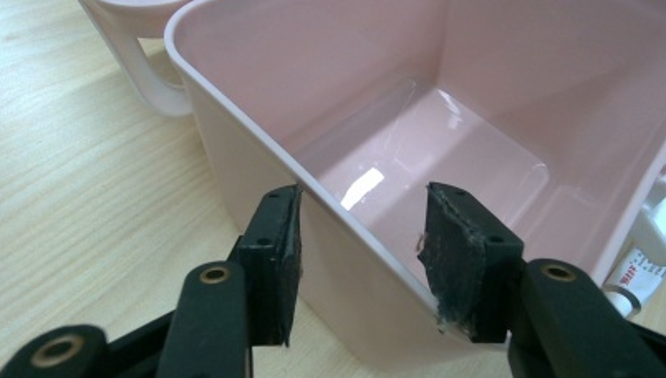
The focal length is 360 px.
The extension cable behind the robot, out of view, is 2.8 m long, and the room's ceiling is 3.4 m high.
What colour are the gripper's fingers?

Black

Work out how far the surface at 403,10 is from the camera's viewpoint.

About 23.3 cm

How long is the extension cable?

2.8 m

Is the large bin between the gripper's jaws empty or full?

Empty

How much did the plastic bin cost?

Can't tell from the photo

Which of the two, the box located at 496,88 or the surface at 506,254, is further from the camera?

The box located at 496,88

